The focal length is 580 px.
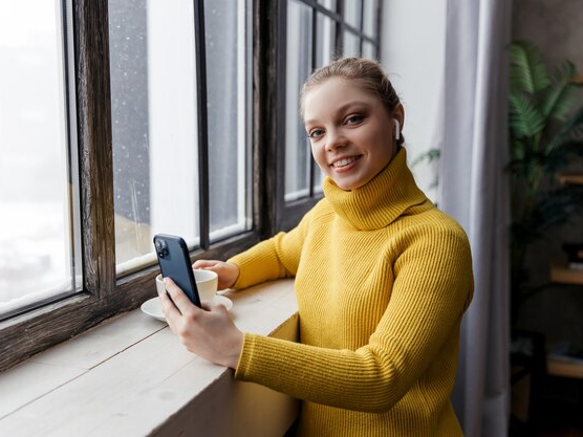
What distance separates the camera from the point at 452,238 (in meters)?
0.89

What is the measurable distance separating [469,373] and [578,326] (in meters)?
1.37

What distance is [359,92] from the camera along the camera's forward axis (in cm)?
96

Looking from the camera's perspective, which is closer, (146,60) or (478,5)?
(146,60)

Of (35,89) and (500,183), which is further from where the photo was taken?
(500,183)

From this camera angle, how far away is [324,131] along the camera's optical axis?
3.29 feet

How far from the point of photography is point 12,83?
85 cm

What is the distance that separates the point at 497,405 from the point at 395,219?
3.82ft

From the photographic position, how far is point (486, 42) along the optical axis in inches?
61.4

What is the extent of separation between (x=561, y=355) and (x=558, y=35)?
4.68ft

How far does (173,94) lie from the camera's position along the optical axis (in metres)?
1.27

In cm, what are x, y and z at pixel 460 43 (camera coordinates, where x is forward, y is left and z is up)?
(160, -47, 49)

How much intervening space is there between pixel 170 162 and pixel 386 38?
6.10ft

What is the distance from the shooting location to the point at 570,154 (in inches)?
87.6

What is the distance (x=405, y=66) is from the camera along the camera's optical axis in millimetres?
2780

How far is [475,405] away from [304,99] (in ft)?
3.72

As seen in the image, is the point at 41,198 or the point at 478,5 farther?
the point at 478,5

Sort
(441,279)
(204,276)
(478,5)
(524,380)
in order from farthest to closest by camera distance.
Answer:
(524,380)
(478,5)
(204,276)
(441,279)

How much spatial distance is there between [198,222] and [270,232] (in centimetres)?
32

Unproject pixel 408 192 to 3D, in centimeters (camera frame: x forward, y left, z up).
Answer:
(101, -21, 5)

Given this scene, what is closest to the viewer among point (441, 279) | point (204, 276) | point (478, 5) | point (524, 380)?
point (441, 279)

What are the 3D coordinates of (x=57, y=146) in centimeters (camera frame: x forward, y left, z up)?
(94, 38, 12)

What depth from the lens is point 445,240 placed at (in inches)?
34.6
